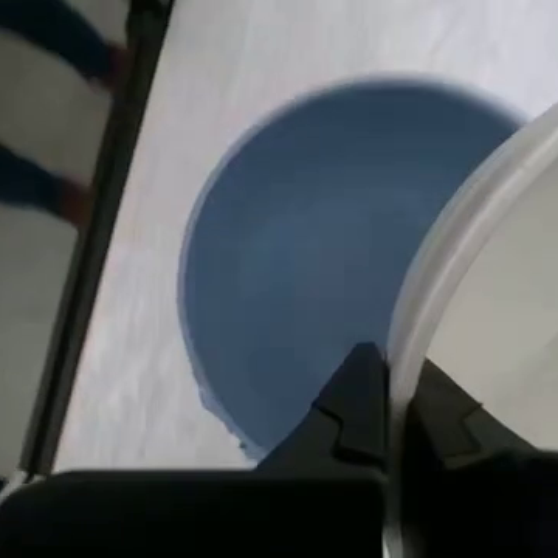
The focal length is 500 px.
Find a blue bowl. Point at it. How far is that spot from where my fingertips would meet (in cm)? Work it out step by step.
Where the fingertips would meet: pixel (371, 366), depth ≈ 10.9 cm
Blue bowl: pixel (330, 188), depth ≈ 22.6 cm
Ahead = object depth − fingertip depth = 22.6 − 10.9 = 11.7 cm
Right of the fingertips ≈ -0.7 cm
Down from the fingertips ≈ -6.1 cm
Total distance = √(ahead² + right² + down²) = √(11.7² + (-0.7)² + (-6.1)²) = 13.2 cm
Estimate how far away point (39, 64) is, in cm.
116.1
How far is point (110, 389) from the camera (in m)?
0.29
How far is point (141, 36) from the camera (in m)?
0.30
